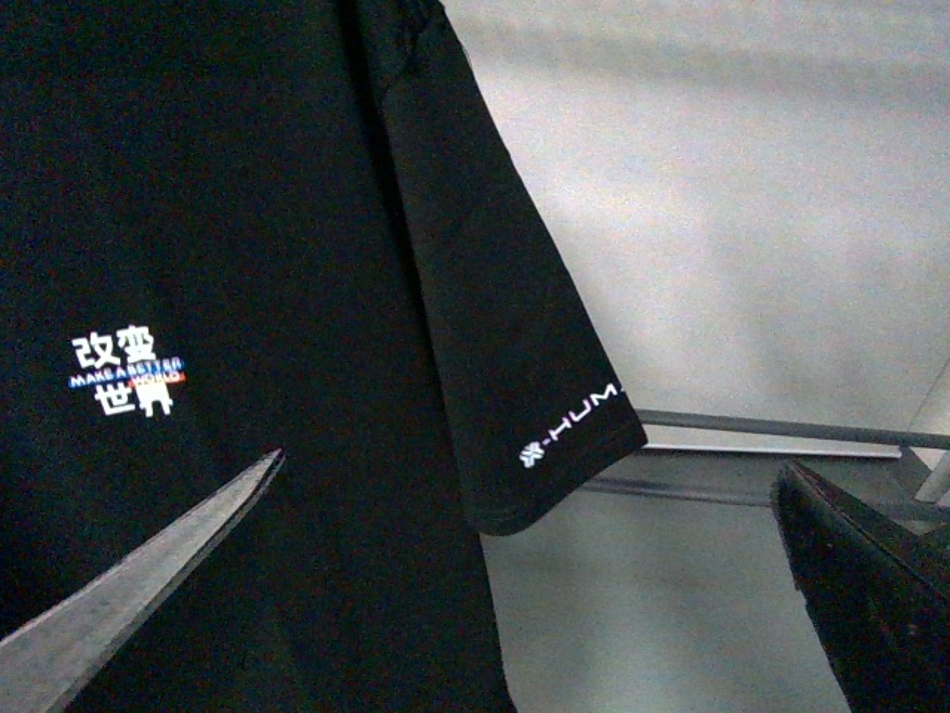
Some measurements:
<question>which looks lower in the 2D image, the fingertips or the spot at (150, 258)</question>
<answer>The fingertips.</answer>
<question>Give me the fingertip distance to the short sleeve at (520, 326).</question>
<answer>0.180 m.</answer>
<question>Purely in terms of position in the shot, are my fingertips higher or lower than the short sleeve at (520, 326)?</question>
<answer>Lower.</answer>
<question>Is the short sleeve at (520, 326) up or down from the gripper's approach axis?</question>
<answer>Down.</answer>
